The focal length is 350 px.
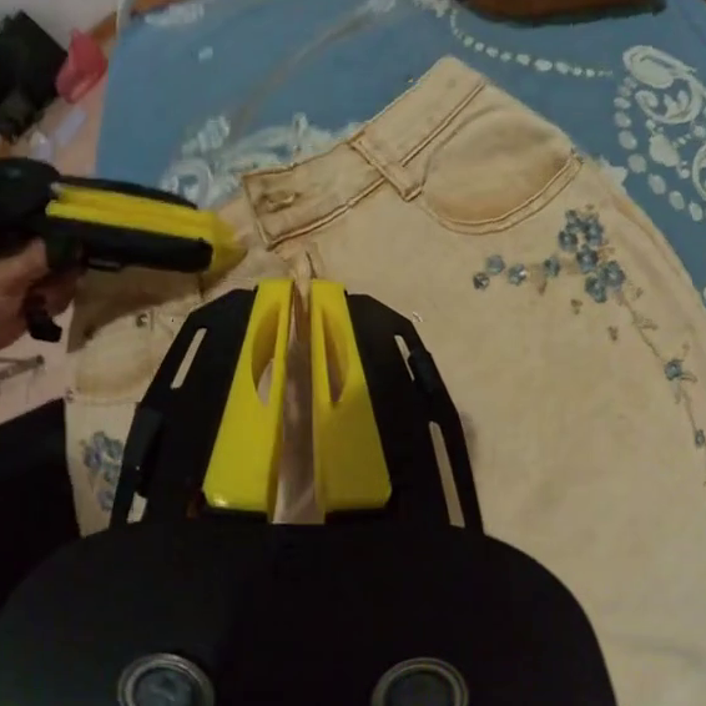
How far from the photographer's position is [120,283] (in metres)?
0.254

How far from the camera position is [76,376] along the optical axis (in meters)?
0.254

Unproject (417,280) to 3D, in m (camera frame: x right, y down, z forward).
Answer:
(0.046, -0.050, 0.243)

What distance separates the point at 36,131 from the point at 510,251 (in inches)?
116.73

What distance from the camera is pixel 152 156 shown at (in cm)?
31.9

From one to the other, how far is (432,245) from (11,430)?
1.502 feet

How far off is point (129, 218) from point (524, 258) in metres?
0.260

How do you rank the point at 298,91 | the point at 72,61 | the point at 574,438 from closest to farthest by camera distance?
the point at 574,438, the point at 298,91, the point at 72,61

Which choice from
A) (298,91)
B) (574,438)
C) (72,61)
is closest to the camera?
(574,438)

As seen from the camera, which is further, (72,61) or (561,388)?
(72,61)

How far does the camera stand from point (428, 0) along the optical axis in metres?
0.291

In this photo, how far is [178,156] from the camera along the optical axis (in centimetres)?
31.0

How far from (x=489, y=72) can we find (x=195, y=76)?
36.3 centimetres

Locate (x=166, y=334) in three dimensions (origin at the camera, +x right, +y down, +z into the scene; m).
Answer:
(-0.142, -0.011, 0.245)

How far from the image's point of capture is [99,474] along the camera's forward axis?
0.781 ft

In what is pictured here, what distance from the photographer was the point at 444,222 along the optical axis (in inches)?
9.58

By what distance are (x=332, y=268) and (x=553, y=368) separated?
0.173 metres

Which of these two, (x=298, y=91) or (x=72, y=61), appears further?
(x=72, y=61)

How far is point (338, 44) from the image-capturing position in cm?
29.9

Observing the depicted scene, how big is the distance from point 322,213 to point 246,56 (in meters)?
0.283

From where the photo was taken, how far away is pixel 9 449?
249mm

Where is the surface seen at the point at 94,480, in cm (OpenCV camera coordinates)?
(-21.2, 11.9, 23.9)
